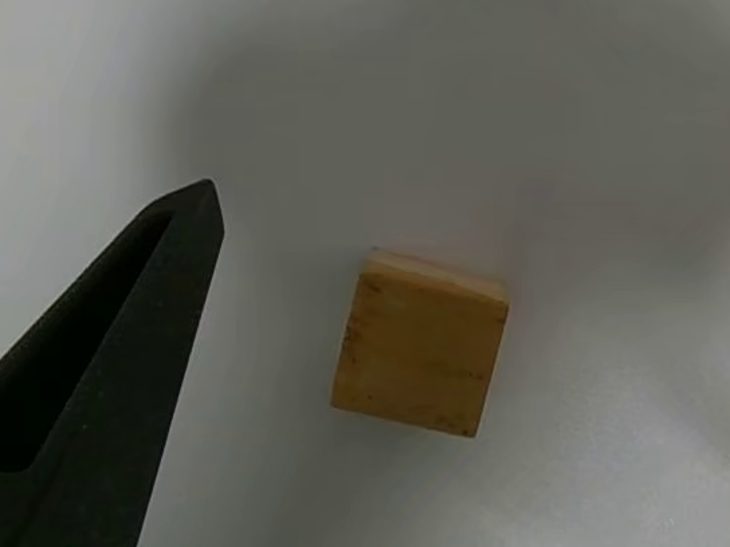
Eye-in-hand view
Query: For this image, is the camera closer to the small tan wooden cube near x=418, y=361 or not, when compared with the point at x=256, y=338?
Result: Yes
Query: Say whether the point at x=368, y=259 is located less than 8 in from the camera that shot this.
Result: Yes
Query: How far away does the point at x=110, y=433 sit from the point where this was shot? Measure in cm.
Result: About 8.8 cm
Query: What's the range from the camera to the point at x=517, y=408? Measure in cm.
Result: About 16.8 cm
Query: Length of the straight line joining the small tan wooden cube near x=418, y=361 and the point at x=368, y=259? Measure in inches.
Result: About 0.8 in
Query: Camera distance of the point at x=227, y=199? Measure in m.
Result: About 0.168 m
